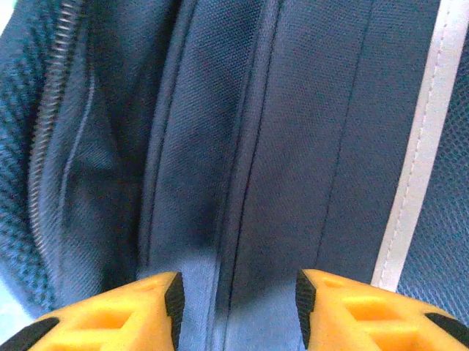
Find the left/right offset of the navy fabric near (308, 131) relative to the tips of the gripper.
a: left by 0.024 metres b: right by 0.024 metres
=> b
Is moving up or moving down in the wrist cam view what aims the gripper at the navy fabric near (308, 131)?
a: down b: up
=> b
